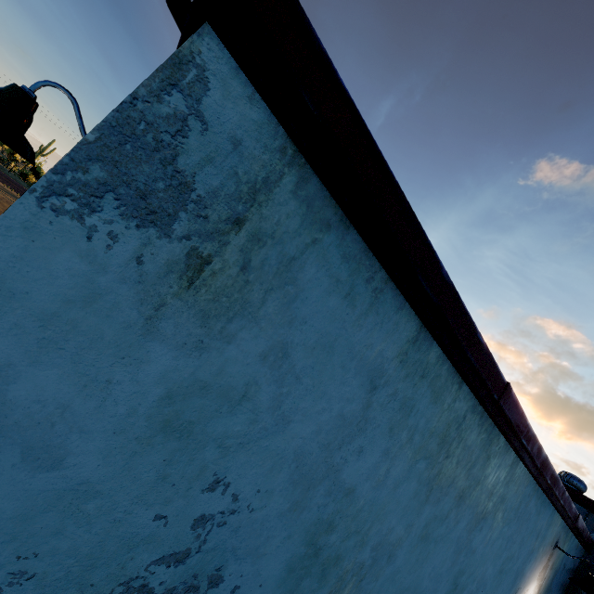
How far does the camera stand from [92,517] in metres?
1.07

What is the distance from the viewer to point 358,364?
5.25ft

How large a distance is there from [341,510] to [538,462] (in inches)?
113

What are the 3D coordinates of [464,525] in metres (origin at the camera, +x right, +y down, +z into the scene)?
(1.60, 2.18, 2.83)

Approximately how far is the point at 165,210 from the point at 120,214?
0.43ft

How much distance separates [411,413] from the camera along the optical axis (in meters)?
1.96

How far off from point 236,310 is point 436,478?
2.24m

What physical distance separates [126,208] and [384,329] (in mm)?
1323

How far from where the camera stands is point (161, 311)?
3.40 ft

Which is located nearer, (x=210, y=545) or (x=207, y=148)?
(x=207, y=148)

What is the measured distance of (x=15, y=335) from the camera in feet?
2.79

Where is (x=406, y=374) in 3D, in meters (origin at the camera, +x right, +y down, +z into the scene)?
(0.68, 0.48, 1.84)

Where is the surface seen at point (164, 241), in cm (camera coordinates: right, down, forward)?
(-44, -18, 99)

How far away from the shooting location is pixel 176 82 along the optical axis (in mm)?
912

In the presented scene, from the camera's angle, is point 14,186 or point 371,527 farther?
point 14,186

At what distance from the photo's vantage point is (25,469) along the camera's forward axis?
94 centimetres

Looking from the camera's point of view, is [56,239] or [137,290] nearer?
[56,239]

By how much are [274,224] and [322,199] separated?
25 centimetres

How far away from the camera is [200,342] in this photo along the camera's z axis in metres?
1.13

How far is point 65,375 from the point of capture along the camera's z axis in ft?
3.06

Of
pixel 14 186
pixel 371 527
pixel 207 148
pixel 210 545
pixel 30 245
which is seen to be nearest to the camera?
pixel 30 245

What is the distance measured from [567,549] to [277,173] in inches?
341

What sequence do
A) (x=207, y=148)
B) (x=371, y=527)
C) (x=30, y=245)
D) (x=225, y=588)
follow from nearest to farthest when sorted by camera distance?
1. (x=30, y=245)
2. (x=207, y=148)
3. (x=225, y=588)
4. (x=371, y=527)
